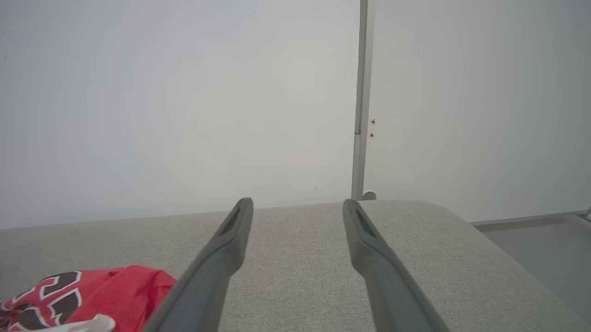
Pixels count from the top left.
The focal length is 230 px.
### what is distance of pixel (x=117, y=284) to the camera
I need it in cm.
19.0

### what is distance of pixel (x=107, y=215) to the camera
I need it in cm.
60.1

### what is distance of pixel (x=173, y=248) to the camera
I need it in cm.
34.0

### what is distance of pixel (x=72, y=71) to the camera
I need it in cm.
47.2

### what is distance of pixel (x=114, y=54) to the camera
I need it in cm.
47.1

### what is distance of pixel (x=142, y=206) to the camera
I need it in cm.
60.3

